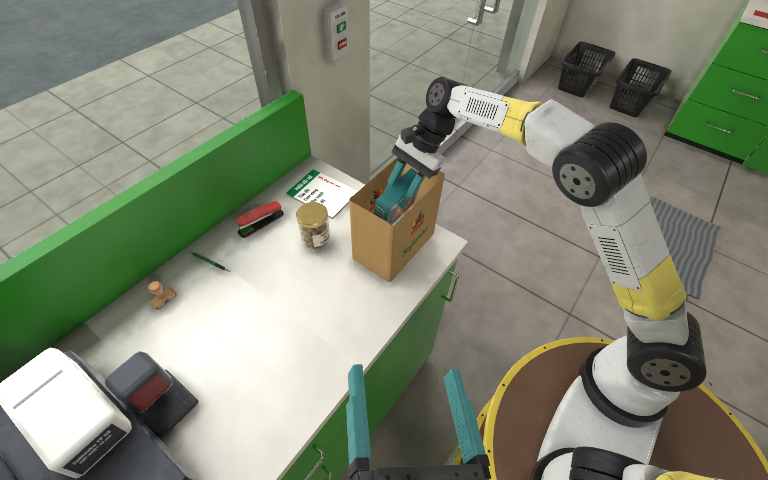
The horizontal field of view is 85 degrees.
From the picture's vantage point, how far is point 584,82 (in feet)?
11.27

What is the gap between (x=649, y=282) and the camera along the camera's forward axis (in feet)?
2.21

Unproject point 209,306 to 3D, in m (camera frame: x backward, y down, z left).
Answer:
(-1.089, 0.174, 0.456)

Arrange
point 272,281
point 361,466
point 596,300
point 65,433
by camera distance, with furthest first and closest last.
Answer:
point 596,300, point 272,281, point 65,433, point 361,466

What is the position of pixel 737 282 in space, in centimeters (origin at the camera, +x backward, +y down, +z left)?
(-222.0, 22.6, -188.3)

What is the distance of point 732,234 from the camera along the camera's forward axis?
2433 millimetres

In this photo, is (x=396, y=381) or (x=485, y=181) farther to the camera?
(x=485, y=181)

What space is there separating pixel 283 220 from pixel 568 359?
871mm

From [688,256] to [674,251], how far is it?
72mm

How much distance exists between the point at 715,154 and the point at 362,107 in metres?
2.68

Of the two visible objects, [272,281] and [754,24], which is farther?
[754,24]

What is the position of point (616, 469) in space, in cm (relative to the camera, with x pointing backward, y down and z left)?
(-59.8, 32.9, -33.4)

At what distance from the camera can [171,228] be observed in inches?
44.42

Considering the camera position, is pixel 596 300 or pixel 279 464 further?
pixel 596 300

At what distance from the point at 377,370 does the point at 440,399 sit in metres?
0.74

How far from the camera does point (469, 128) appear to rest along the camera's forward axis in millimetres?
3005

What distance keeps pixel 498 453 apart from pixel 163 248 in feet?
3.20

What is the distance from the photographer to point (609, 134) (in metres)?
0.62

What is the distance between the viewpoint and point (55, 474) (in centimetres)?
74.7

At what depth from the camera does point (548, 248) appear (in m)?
2.33

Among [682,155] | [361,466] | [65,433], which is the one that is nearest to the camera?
[361,466]

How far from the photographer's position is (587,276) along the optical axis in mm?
2218

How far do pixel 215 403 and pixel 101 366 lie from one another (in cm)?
29.9
